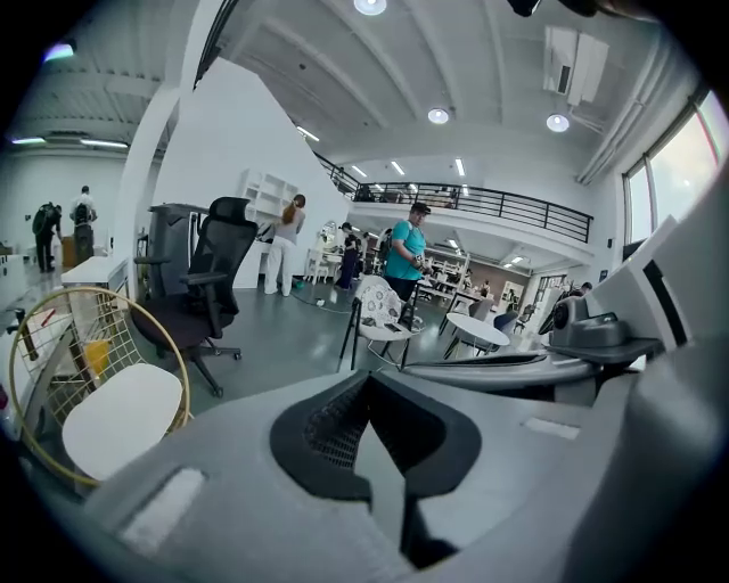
In camera coordinates, the surface at <318, 282> has a depth of 3.79 metres.
The surface at <324, 284> and the surface at <471, 141> are 5.50 metres apart.
Weighing the surface at <367, 335> against the surface at <471, 141> for camera distance, the nearer is the surface at <367, 335>.
distance from the surface at <318, 282> to the surface at <218, 256> is roughly 2.95 metres
The picture puts the surface at <314, 198> at a depth of 3.32 metres.
The camera's distance to the surface at <497, 174> comes out to 3.66 metres.
The z-distance from the camera to the surface at <324, 284> is 3.86 metres.
